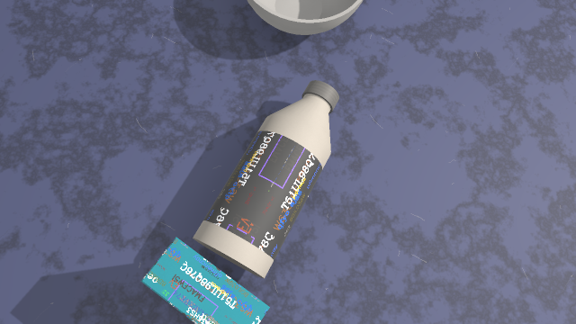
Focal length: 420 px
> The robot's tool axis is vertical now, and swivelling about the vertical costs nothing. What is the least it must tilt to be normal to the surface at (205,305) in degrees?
0
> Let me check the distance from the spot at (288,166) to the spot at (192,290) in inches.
4.5
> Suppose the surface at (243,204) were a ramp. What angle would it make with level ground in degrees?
13
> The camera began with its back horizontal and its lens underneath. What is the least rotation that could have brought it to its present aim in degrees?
18
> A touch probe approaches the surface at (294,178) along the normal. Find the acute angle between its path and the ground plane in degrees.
59
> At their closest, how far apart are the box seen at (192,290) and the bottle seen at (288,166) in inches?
0.3
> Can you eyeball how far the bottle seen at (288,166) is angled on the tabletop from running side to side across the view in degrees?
62
